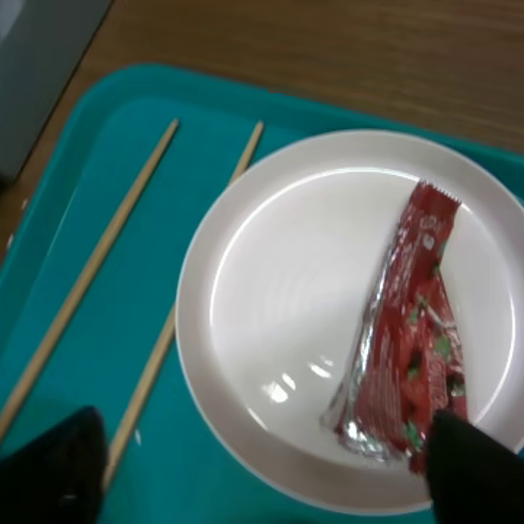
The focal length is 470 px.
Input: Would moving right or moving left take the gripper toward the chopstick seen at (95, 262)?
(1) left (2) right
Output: 1
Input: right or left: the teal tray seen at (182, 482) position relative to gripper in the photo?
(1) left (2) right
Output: 1
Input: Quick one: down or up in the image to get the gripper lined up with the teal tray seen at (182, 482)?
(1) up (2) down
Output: 2
